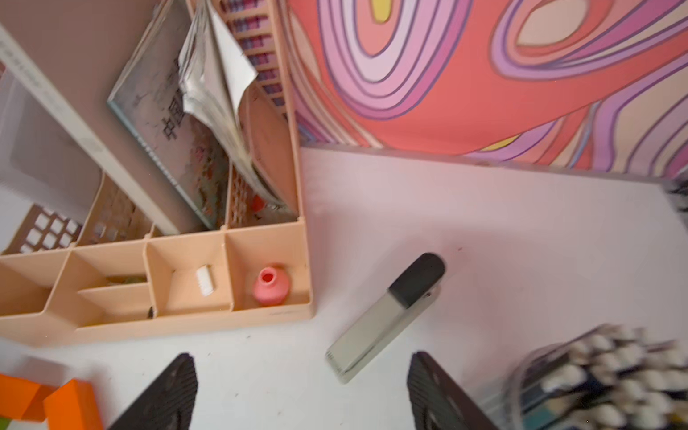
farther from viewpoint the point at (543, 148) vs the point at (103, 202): the point at (543, 148)
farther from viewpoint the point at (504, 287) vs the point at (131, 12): the point at (504, 287)
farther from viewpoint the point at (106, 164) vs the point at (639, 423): the point at (106, 164)
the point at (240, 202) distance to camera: 37 centimeters
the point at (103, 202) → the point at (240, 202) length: 16 centimeters
